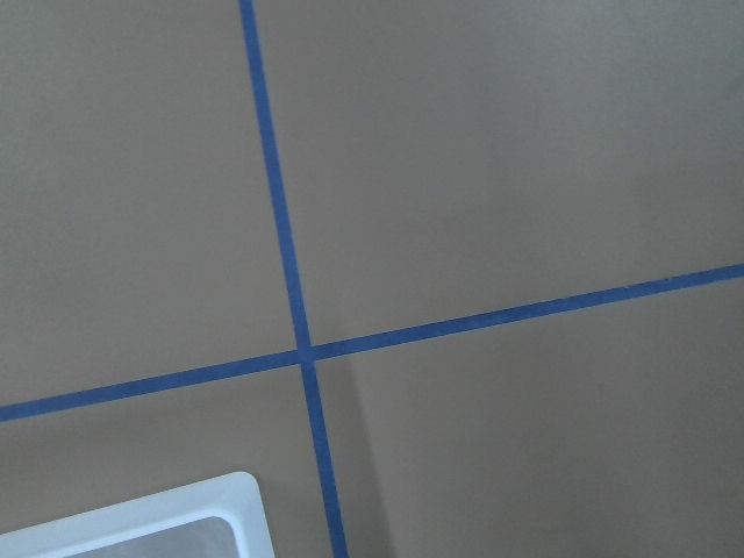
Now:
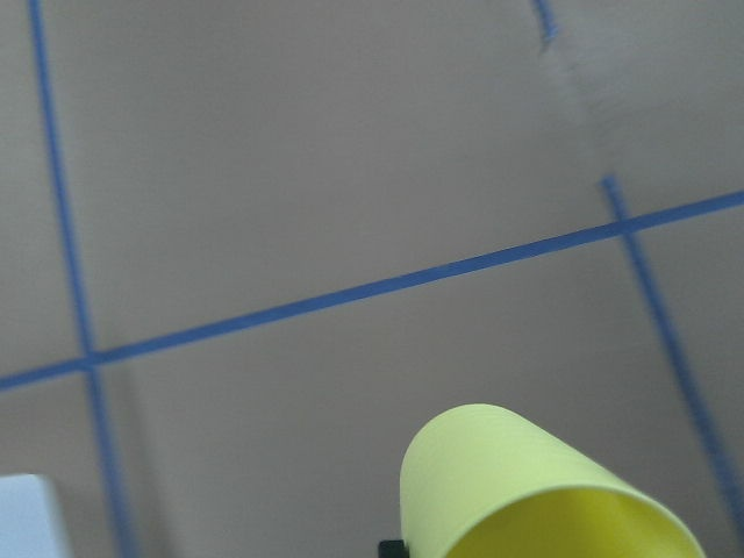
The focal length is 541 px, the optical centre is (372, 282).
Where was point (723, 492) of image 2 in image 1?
out of view
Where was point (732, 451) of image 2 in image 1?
out of view
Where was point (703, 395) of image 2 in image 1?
out of view
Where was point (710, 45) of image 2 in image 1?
out of view
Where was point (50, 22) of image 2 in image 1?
out of view
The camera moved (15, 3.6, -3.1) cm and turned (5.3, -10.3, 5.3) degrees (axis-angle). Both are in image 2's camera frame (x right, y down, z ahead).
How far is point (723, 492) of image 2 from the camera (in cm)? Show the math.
In image 1: out of view, so can't triangulate
Estimated depth ≈ 33.8 cm
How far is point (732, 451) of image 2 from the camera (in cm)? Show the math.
In image 1: out of view, so can't triangulate
Estimated depth ≈ 34.1 cm
